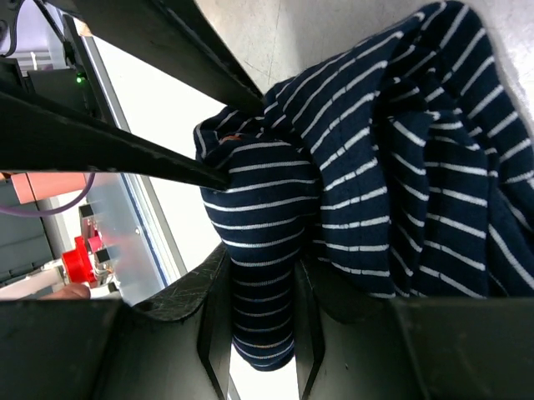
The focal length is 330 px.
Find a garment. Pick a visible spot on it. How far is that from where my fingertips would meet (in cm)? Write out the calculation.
Where the fingertips would meet: at (258, 240), depth ≈ 14.9 cm
Garment: at (418, 172), depth ≈ 7.9 cm
Forward = object depth - fingertip depth = 7.9 - 14.9 = -7.0 cm
Right of the fingertips ≈ 4.0 cm
Down from the fingertips ≈ -2.5 cm
Distance = √(forward² + right² + down²) = √((-7.0)² + 4.0² + (-2.5)²) = 8.4 cm
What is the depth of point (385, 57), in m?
0.074
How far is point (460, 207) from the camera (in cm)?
7.9
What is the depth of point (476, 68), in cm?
7.7
